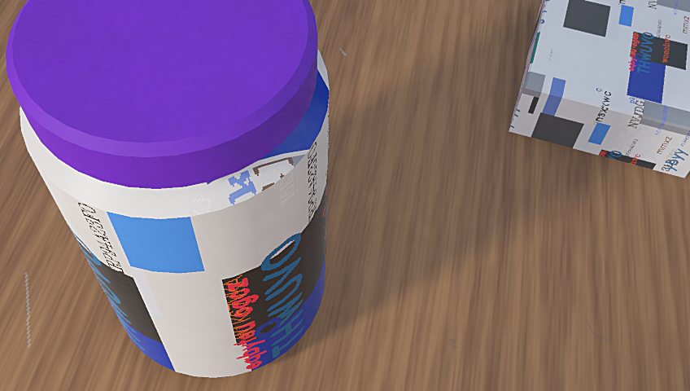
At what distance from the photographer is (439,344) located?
0.25 metres

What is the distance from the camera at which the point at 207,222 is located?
16.0 centimetres

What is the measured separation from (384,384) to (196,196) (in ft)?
0.38

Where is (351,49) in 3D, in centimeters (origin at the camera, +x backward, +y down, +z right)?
(-32.8, -6.5, 0.3)

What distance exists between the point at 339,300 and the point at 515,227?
2.90 inches

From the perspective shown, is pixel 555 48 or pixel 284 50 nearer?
pixel 284 50

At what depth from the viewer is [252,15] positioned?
16.2cm

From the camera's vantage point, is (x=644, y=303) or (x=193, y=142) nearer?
(x=193, y=142)

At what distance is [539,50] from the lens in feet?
0.96

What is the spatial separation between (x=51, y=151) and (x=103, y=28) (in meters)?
0.03

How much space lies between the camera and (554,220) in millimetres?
282

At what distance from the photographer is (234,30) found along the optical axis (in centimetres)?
16.0

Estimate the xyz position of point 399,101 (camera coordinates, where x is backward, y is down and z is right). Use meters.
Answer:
(-0.312, -0.040, 0.023)

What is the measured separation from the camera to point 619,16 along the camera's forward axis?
0.30 metres

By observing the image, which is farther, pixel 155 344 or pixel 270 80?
pixel 155 344

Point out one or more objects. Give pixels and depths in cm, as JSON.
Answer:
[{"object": "jar", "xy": [185, 165], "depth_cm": 14.7}]

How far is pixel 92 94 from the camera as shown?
148 mm

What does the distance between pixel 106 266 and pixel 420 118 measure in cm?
16.0
